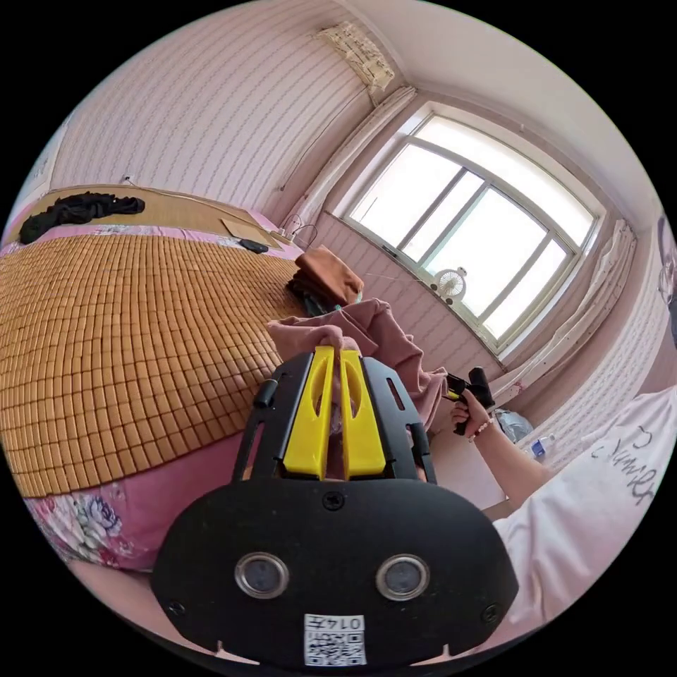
[INFO] front-most of the spot at pixel (371, 443), the spot at pixel (247, 211): spot at pixel (371, 443)
[INFO] distance from camera to the spot at pixel (201, 297) (meters): 0.45
[INFO] 3D distance between the spot at pixel (464, 335) and the spot at pixel (368, 215) (meters): 1.41
[INFO] more distant: the spot at pixel (368, 215) or the spot at pixel (464, 335): spot at pixel (368, 215)
[INFO] farther from viewpoint the spot at pixel (223, 457) vs the spot at pixel (515, 300): spot at pixel (515, 300)
[INFO] Euclidean the spot at pixel (223, 457)–the spot at pixel (201, 297) (meters): 0.41
[INFO] the spot at pixel (247, 211) distance from the spot at pixel (515, 300) (meters): 2.33
